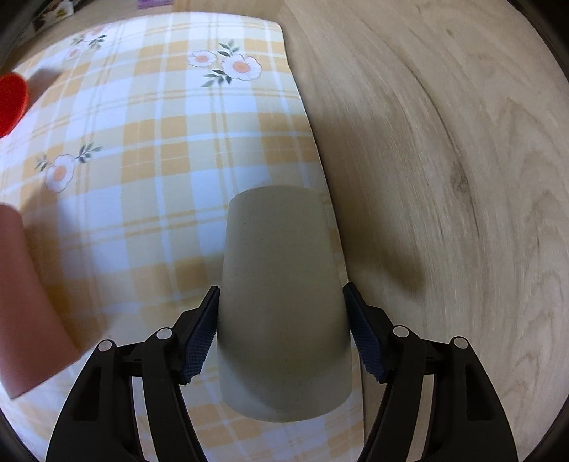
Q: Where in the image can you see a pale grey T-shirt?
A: not in frame
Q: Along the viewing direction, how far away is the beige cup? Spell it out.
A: eight centimetres
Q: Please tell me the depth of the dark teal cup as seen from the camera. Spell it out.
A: no dark teal cup in this image
